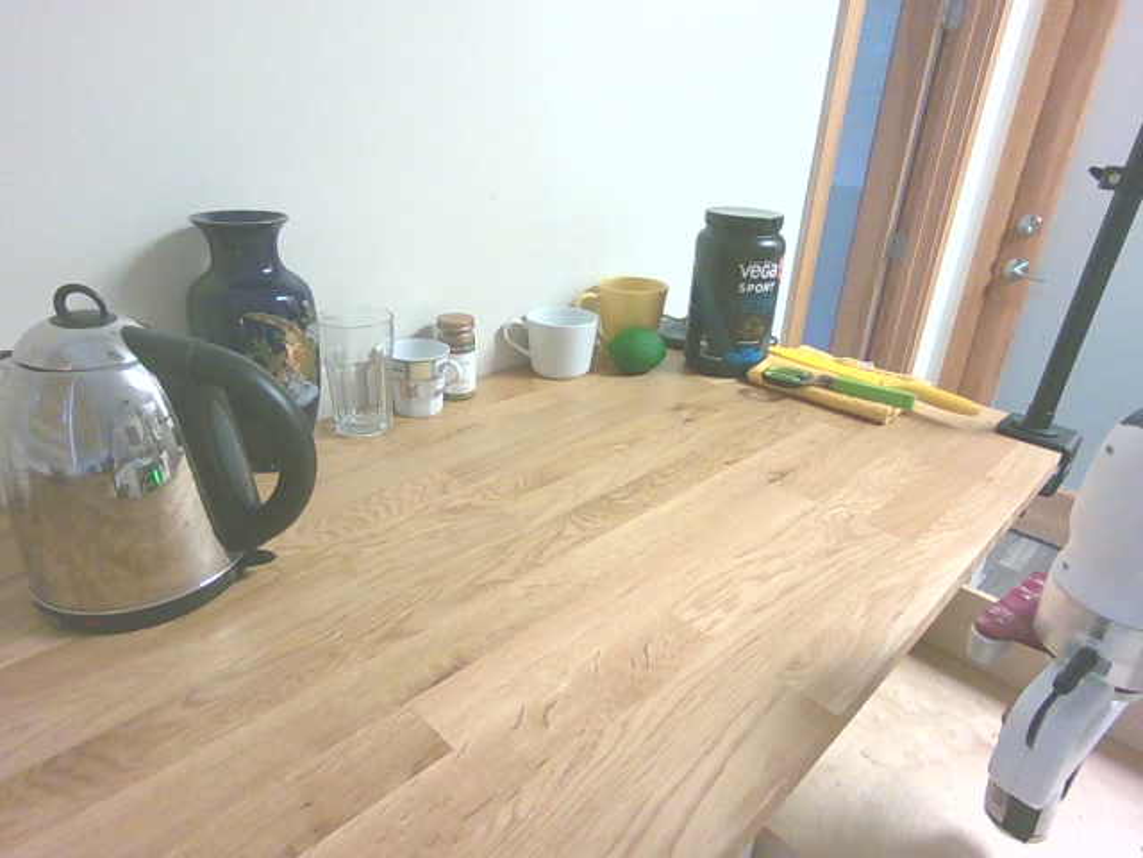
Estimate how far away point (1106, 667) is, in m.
0.439
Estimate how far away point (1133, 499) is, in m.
0.406
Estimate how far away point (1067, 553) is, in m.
0.461
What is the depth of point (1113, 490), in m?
0.416
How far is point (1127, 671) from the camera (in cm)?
43.4
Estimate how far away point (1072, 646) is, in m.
0.452
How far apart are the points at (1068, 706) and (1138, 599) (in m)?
0.078
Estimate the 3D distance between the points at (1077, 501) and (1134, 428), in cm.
6.0
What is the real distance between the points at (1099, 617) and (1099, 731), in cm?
10.5
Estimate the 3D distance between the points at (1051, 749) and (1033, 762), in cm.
1.5
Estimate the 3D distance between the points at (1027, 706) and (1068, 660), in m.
0.047
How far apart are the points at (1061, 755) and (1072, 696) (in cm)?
3.9
